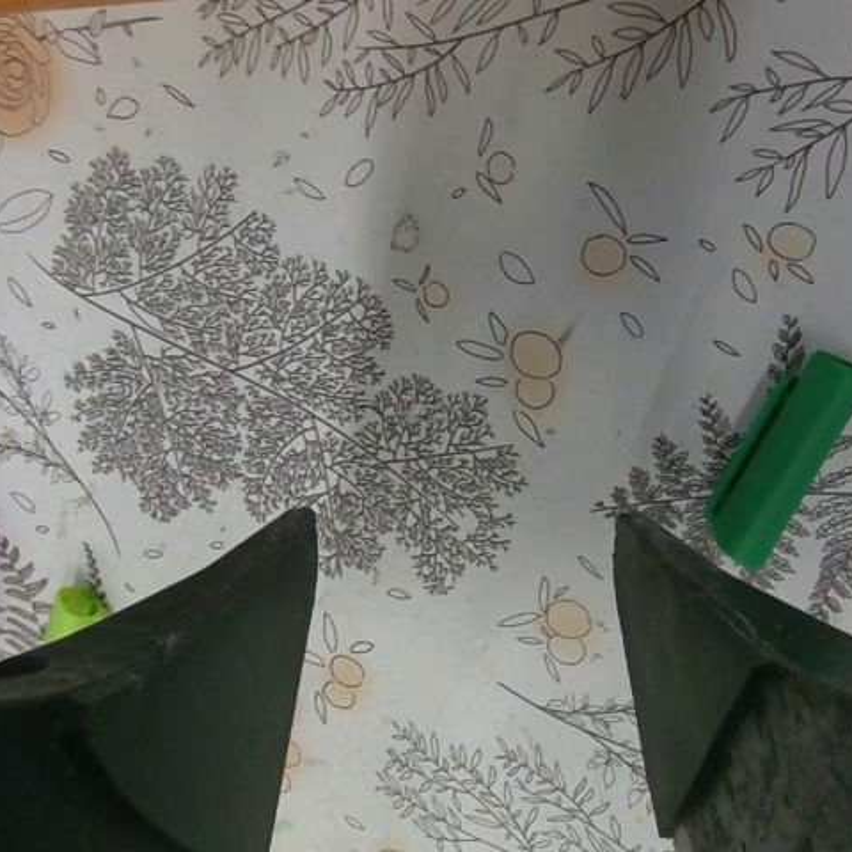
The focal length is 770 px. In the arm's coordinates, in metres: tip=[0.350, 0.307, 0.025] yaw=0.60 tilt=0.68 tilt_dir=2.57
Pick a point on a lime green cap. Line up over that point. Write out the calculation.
Lime green cap: at (71, 604)
Spot straight below the gripper: (495, 489)
Gap right in the image: about -0.118 m
Gap up in the image: about -0.043 m
Image right, in the arm's axes = (cos(yaw), sin(yaw)) = (cos(0.60), sin(0.60)) = (0.825, 0.565)
Image up, in the arm's axes = (-sin(yaw), cos(yaw)) = (-0.565, 0.825)
Move = gap right * image right + gap up * image up = -0.118 * (0.825, 0.565) + (-0.043) * (-0.565, 0.825) = (-0.073, -0.102) m
Target = tip + move = (0.350, 0.307) + (-0.073, -0.102) = (0.277, 0.205) m
Length of the move = sqrt((-0.073)^2 + (-0.102)^2) = 0.125 m
Lined up already (within 0.02 m)? 0.125 >= 0.02, so no
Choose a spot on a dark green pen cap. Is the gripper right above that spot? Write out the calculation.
Dark green pen cap: at (778, 460)
Spot straight below the gripper: (495, 489)
Gap right in the image: about 0.056 m
Gap up in the image: about 0.014 m
Image right, in the arm's axes = (cos(yaw), sin(yaw)) = (cos(0.60), sin(0.60)) = (0.825, 0.565)
Image up, in the arm's axes = (-sin(yaw), cos(yaw)) = (-0.565, 0.825)
Move = gap right * image right + gap up * image up = 0.056 * (0.825, 0.565) + 0.014 * (-0.565, 0.825) = (0.038, 0.043) m
Target = tip + move = (0.350, 0.307) + (0.038, 0.043) = (0.388, 0.350) m
Length of the move = sqrt(0.038^2 + 0.043^2) = 0.057 m
Lined up (within 0.02 m)? 0.057 >= 0.02, so no
